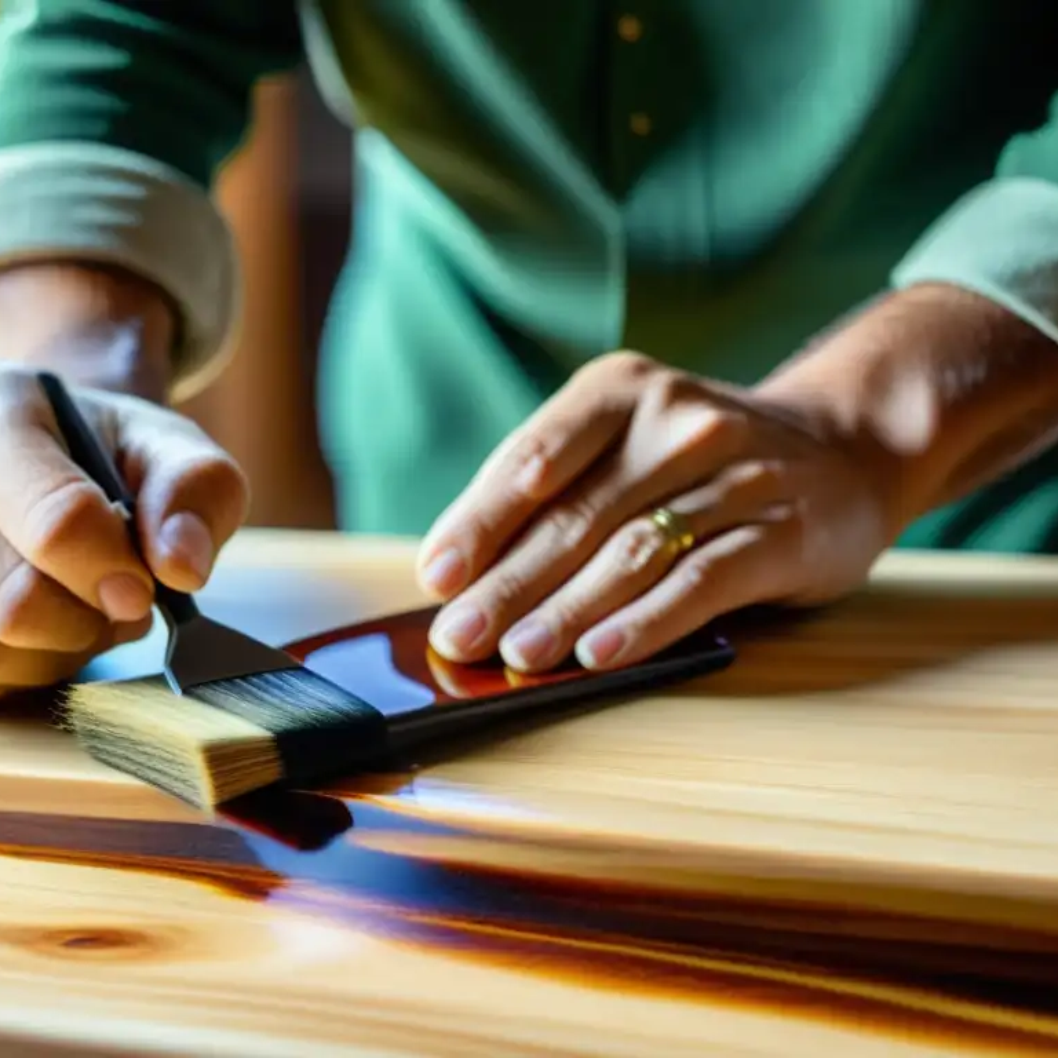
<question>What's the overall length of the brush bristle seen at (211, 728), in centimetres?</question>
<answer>Roughly 8 cm at its longest.</answer>
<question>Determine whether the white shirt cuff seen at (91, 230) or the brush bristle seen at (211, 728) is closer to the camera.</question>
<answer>It looks like the brush bristle is nearer.</answer>
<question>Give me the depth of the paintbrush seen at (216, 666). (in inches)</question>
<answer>Somewhere near 23 in.</answer>
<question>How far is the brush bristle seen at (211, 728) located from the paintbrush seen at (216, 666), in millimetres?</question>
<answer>About 49 mm.</answer>
